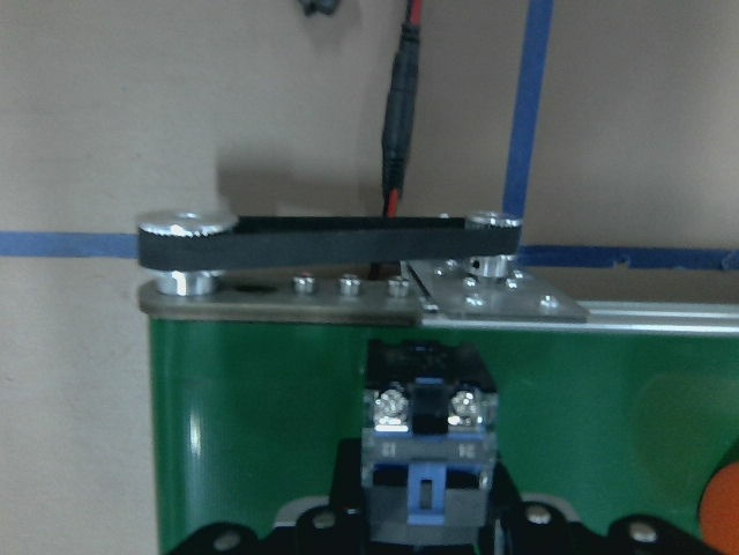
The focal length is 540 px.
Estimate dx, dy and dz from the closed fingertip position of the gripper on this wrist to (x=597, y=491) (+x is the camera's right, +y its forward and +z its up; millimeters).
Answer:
(65, 24, -16)

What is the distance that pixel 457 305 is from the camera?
0.169 meters

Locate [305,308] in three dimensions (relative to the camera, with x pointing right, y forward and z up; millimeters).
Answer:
(-19, 154, -8)

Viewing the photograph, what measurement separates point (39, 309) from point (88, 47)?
10.3cm

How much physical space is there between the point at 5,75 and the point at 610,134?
233 mm

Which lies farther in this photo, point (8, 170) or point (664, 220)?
point (664, 220)

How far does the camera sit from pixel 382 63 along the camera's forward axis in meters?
0.204

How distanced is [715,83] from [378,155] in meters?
0.144

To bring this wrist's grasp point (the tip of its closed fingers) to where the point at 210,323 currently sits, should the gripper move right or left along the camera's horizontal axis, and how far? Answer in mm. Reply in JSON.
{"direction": "left", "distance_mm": 58}

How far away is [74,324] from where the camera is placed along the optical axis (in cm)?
22.0

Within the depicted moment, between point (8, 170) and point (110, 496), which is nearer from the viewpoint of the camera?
point (8, 170)

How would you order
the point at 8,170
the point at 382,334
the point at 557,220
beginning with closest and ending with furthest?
the point at 382,334
the point at 8,170
the point at 557,220

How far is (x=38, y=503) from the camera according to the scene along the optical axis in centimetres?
24.2

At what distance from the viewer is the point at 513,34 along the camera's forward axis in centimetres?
20.6

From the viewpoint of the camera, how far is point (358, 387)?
0.162 metres

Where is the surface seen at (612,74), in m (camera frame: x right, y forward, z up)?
(0.097, 0.216, 0.083)

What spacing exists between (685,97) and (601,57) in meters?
0.042

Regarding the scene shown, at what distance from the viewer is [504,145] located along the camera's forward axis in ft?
0.717

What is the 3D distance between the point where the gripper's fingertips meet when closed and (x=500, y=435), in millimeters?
33

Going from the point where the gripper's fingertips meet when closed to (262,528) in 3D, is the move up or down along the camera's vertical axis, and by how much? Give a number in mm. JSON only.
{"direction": "down", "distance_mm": 23}

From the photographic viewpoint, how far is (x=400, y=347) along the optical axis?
14.5 cm

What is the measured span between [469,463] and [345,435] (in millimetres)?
53

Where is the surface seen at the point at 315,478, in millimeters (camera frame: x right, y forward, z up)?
(-18, 170, -63)

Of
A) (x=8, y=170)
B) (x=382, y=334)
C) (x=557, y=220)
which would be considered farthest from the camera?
(x=557, y=220)

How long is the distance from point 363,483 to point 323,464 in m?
0.047

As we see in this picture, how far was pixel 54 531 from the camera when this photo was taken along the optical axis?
247 mm

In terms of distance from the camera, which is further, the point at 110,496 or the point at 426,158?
the point at 110,496
